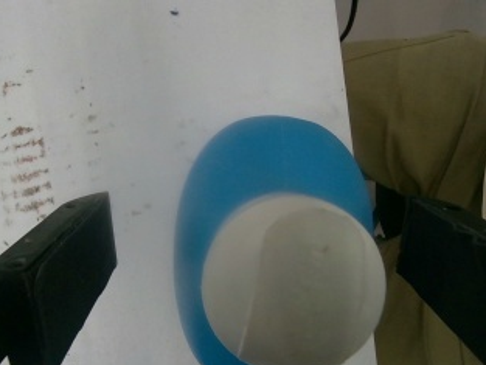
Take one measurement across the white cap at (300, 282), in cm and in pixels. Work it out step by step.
Physical size ≈ 3.1 cm
Edge pixels: (202, 282), (384, 282)
Apparent size = 384 - 202 = 182 px
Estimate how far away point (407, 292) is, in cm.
37.8
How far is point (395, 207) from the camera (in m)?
0.464
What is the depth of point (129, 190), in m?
0.250
